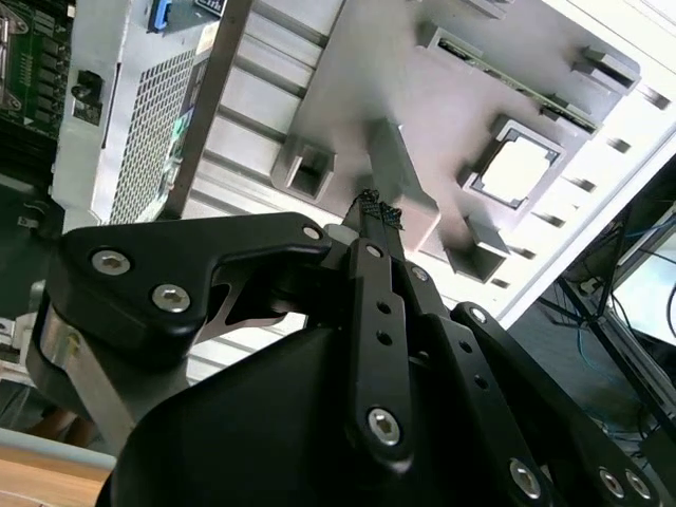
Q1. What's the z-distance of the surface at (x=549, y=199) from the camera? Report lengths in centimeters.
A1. 37.0 cm

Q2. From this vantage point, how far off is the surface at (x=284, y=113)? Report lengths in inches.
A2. 12.9 in

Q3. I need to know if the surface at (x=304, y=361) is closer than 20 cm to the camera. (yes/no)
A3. yes

